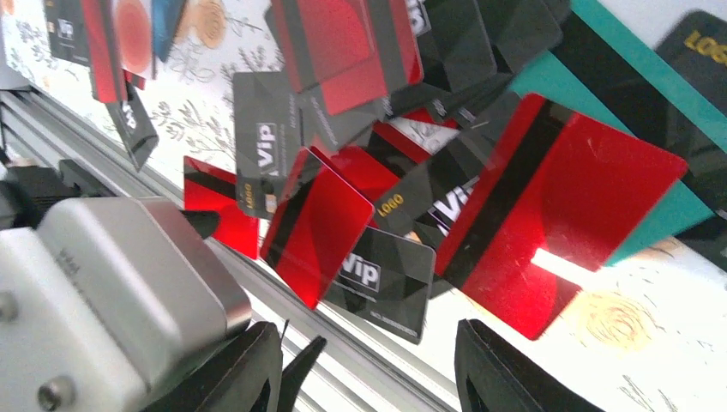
If the large red card at [576, 179] were pushed directly toward the centre of the photo, which way would it move in the image, left or right? left
To make the black Vip card at [380, 287] bump the large red card at [576, 179] by a sideways shove, should the shove go leftward or rightward, as the camera sees it? rightward
Which of the large red card at [576, 179] or the black Vip card at [380, 287] could the wrist camera touch with a shorter straight move? the large red card
Viewing this photo on a small screen that starts at the top and scrolls down, which of the black Vip card at [380, 287] or the large red card at [576, 179] comes into view first? the large red card
